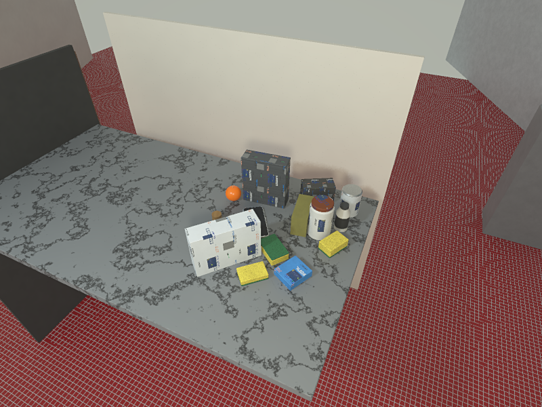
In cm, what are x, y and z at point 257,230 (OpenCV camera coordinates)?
(-4.3, 8.6, 108.7)

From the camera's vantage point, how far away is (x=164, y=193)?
4.644 ft

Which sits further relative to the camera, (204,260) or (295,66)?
(295,66)

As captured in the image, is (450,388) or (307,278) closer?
(307,278)

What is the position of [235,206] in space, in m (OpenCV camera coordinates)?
(-0.139, 0.012, 1.359)

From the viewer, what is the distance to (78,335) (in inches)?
76.01

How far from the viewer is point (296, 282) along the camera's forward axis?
1061 mm

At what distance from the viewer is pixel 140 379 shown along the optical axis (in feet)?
5.759

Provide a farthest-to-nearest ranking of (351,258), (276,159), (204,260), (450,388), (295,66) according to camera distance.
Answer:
(450,388) > (295,66) > (276,159) > (351,258) > (204,260)

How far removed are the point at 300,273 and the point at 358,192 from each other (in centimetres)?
38.3

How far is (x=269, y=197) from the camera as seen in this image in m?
1.334

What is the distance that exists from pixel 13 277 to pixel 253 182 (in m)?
1.278

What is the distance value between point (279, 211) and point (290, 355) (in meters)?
0.564

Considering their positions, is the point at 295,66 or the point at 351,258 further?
the point at 295,66

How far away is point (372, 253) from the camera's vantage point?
2395 mm

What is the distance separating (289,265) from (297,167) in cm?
78.7

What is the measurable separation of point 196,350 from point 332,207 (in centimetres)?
122.2

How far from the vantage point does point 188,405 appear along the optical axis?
65.64 inches

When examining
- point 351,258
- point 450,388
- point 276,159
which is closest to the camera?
point 351,258

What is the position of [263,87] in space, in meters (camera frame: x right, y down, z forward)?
(-0.033, -0.532, 1.591)

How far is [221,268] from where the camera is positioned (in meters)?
1.126

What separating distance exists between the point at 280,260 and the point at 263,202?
298 millimetres

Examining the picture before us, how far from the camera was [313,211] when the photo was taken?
1150 millimetres
